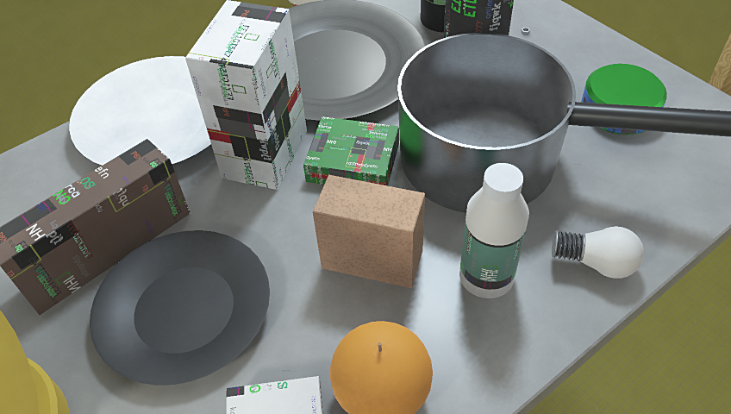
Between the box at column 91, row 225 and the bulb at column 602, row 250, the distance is 45cm.
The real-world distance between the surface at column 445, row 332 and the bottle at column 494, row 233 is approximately 11cm.
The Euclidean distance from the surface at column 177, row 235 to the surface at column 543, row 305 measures 35cm.
